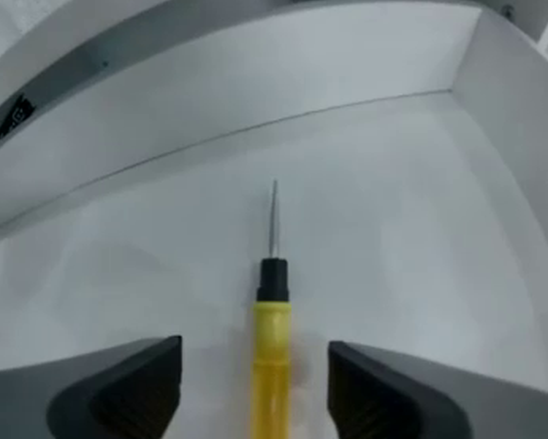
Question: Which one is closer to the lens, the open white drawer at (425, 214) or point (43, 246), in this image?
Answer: The open white drawer at (425, 214).

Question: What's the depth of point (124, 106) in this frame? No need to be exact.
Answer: 14 centimeters.

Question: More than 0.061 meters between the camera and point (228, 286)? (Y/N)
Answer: Y.

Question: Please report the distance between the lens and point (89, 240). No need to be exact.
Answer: 16 centimeters.

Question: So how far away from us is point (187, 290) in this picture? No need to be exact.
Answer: 14 centimeters.

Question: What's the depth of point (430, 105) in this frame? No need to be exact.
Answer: 17 centimeters.

